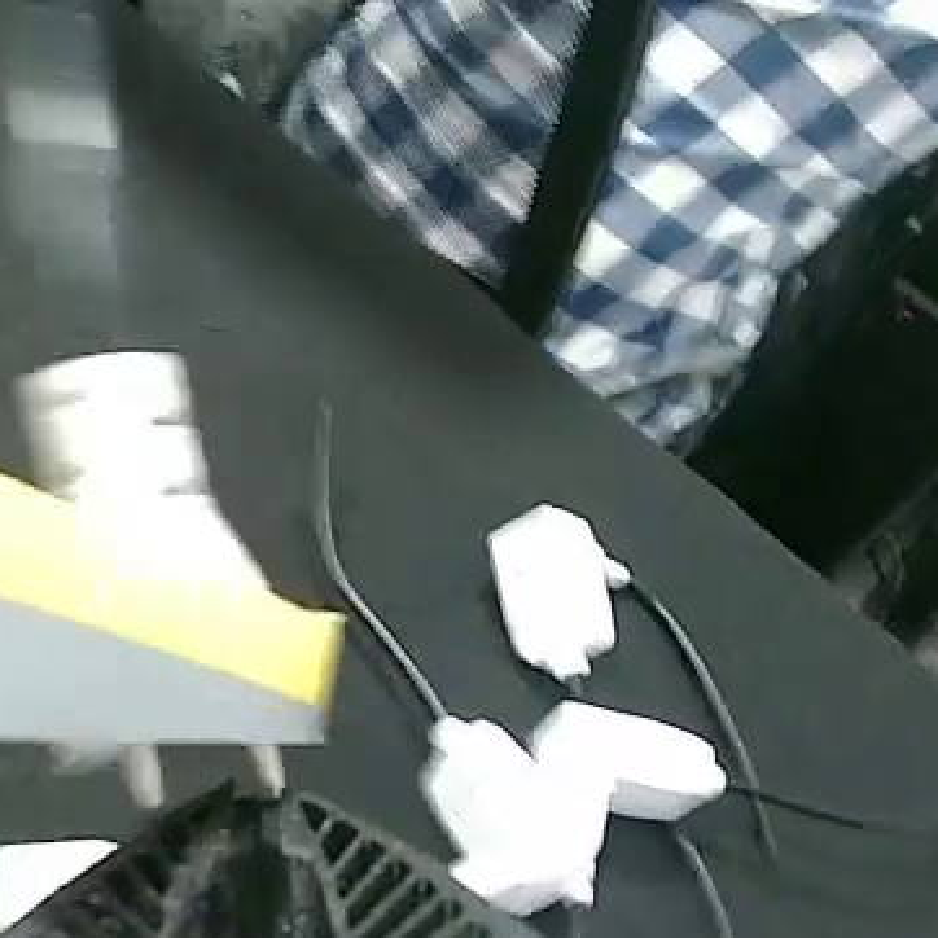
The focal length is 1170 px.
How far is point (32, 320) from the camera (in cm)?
37.7
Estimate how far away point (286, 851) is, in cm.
11.5
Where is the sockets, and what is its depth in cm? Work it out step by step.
Location: (553, 579)
Endpoints: (523, 515), (595, 658)
Size in pixels = √((595 − 523)² + (658 − 515)²) = 160 px
Physical size ≈ 5.2 cm
Depth = focal length × physical size / size in pixels = 1170 × 5.2 / 160 = 38.0 cm
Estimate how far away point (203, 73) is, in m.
0.488
